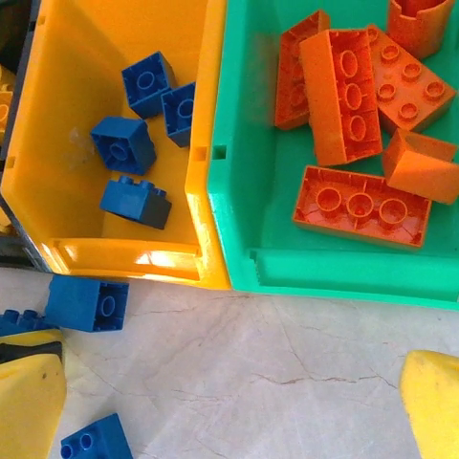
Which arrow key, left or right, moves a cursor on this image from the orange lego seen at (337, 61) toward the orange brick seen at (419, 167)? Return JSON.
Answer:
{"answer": "right"}
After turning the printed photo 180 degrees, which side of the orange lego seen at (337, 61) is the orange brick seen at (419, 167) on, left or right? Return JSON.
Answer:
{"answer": "left"}
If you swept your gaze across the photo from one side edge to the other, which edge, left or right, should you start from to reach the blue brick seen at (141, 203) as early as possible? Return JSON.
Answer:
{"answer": "left"}
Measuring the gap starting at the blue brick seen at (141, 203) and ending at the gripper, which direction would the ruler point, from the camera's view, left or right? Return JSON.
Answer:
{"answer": "right"}
